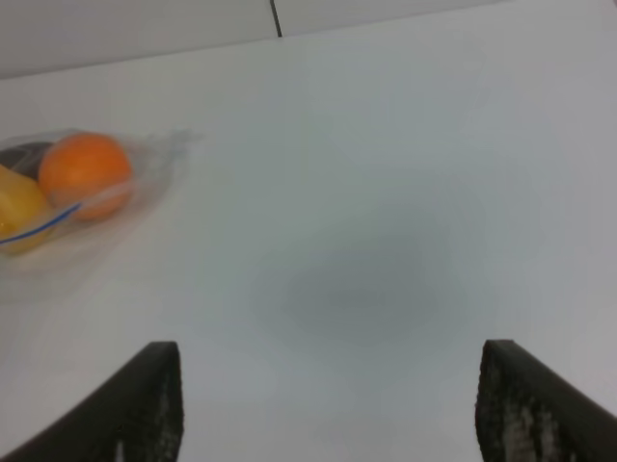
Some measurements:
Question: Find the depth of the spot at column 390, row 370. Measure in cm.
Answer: 39.2 cm

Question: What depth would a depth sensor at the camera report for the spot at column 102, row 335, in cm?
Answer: 45.5 cm

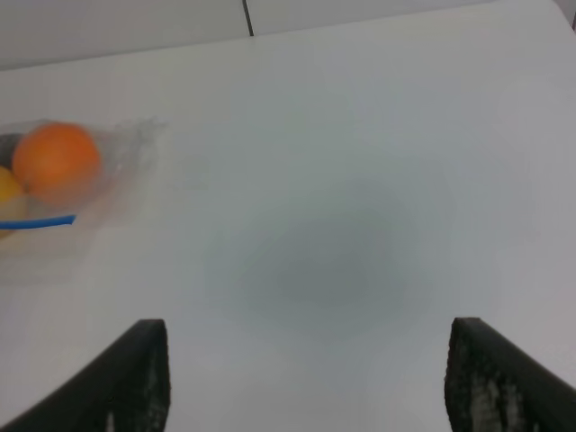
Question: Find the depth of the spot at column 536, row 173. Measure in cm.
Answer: 47.0 cm

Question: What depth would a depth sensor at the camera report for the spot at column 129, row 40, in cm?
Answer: 67.2 cm

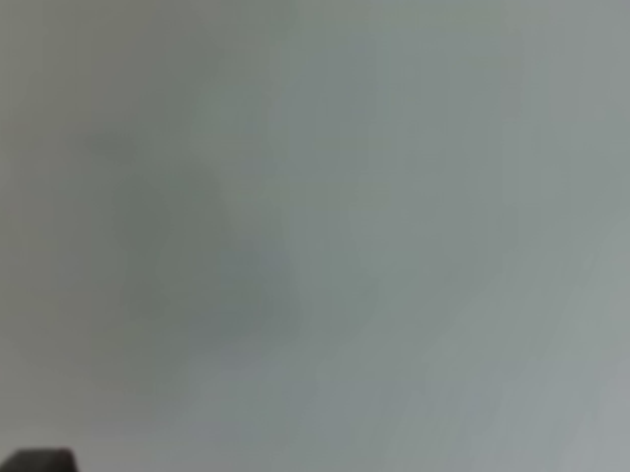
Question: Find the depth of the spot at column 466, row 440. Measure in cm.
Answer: 26.1 cm

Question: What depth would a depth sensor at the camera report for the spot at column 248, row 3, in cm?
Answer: 25.8 cm

